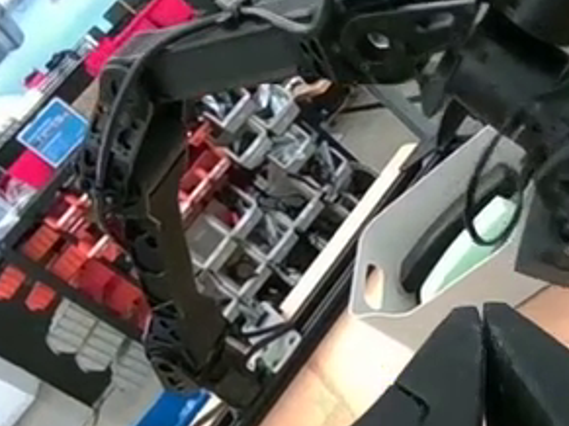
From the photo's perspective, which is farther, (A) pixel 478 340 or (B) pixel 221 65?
(B) pixel 221 65

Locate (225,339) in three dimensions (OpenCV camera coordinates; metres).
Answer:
(-0.061, 0.140, 0.728)

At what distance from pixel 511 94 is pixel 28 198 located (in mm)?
2534

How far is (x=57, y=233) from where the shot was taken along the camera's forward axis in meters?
2.664

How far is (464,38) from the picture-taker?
0.324 m

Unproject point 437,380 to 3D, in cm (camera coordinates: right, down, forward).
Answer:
(1.8, 2.0, 7.2)

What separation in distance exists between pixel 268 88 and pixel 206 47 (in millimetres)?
2040

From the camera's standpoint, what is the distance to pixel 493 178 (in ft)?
1.686

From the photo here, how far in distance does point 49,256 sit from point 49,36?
2.587 m

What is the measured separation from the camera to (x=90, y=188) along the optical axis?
1.688 ft

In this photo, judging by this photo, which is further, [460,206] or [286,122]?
[286,122]

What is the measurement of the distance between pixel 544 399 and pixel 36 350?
5.372 metres

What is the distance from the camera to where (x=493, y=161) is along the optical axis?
1.731 ft

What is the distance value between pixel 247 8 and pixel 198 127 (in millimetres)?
2037

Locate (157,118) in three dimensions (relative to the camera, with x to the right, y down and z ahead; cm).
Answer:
(-8.6, -6.7, 47.4)

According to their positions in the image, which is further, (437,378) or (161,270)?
(161,270)

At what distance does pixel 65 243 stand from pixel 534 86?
2566mm

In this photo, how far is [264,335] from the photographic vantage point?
784 mm

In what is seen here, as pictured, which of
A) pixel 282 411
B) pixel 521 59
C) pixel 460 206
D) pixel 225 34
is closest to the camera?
pixel 521 59

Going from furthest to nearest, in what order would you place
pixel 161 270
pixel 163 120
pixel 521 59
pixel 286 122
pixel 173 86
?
pixel 286 122, pixel 161 270, pixel 163 120, pixel 173 86, pixel 521 59

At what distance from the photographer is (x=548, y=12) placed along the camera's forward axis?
0.955ft

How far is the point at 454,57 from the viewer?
0.332 meters

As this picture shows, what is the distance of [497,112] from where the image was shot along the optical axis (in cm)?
33.2
